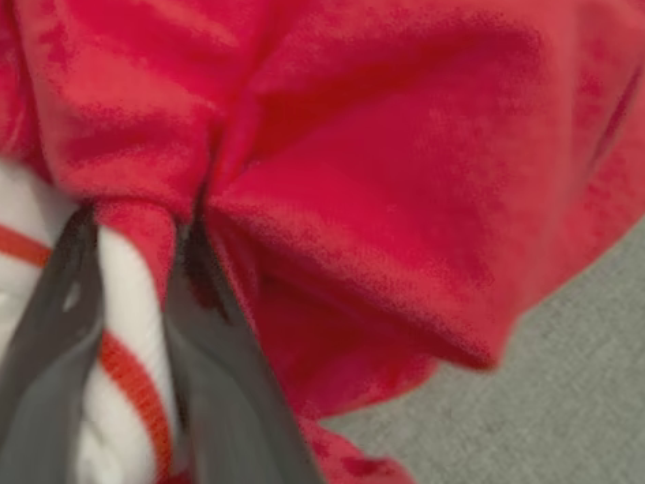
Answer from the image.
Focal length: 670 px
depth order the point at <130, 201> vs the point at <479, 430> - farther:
The point at <479, 430>.
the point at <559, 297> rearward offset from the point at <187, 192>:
8.5 cm.
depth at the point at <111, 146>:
9.3 cm.
